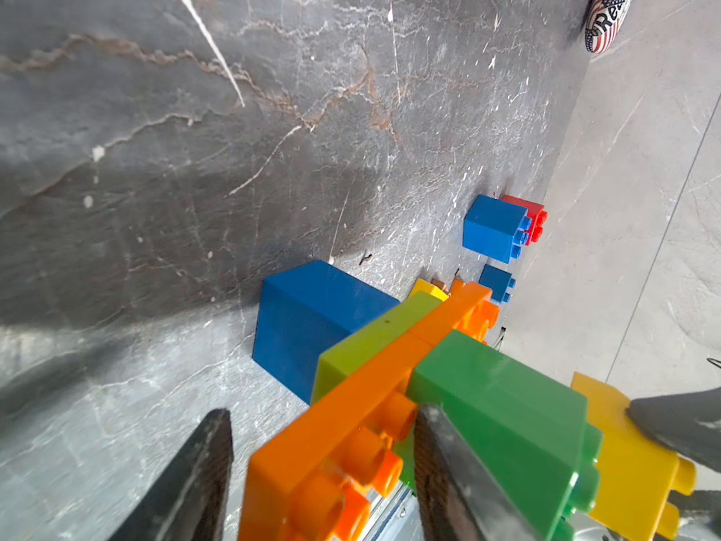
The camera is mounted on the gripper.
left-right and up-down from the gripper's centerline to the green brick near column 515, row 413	5 centimetres right, 1 centimetre up
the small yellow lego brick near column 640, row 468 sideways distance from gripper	10 centimetres right
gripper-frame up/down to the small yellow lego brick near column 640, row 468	3 centimetres down
